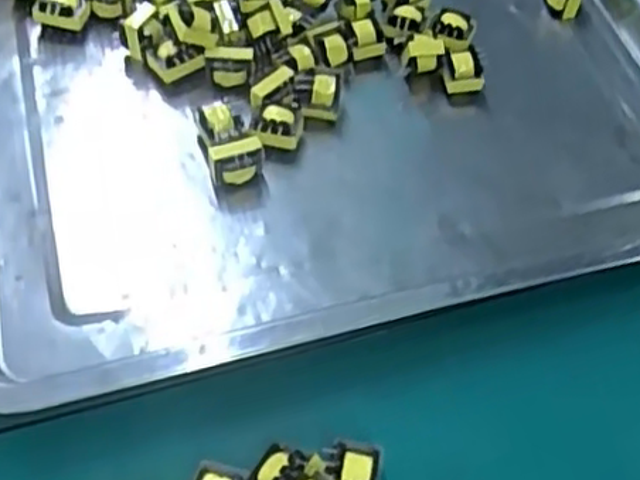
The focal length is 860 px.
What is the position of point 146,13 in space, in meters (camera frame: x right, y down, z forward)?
(-0.090, -0.117, 0.447)

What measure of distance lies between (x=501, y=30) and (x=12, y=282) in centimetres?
29.1

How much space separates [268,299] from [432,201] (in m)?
0.093

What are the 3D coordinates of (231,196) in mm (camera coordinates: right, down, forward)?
(-43, -21, 420)

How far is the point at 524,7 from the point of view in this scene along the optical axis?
19.51 inches

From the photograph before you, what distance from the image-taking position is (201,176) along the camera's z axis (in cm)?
42.4

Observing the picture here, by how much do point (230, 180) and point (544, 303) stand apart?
15.7cm

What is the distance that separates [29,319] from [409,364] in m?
0.159

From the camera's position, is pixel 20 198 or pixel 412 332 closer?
pixel 412 332

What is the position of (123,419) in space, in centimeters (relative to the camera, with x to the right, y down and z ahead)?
(-7.7, 7.1, 35.2)

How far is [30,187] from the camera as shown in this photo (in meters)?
0.407

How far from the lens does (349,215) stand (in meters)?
0.406

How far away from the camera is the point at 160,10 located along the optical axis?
449mm

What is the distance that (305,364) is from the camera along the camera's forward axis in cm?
35.1

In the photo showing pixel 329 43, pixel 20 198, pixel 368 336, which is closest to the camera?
pixel 368 336

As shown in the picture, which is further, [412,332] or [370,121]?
[370,121]

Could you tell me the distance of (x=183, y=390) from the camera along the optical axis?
0.355 m

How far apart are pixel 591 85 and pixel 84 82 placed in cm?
27.2

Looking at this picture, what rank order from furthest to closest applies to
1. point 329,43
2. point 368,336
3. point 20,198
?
point 329,43
point 20,198
point 368,336

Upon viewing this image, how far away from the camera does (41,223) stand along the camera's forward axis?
400 millimetres

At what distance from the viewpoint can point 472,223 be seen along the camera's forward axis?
409 millimetres
